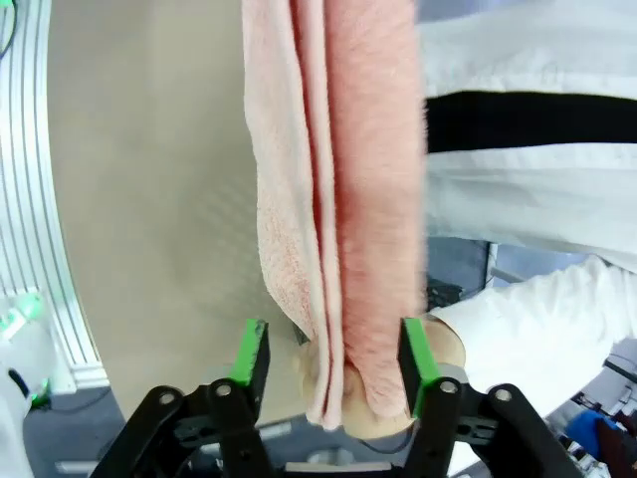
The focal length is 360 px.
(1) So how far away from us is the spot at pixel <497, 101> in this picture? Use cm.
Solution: roughly 42.7 cm
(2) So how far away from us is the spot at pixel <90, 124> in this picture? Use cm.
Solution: roughly 42.8 cm
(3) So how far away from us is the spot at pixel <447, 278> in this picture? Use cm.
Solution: roughly 186.8 cm
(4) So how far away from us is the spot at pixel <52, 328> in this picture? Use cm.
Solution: roughly 58.7 cm
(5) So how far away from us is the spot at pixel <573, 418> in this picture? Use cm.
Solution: roughly 184.0 cm
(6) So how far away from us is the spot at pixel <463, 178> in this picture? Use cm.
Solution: roughly 53.5 cm
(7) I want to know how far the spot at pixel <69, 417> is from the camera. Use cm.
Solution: roughly 136.6 cm
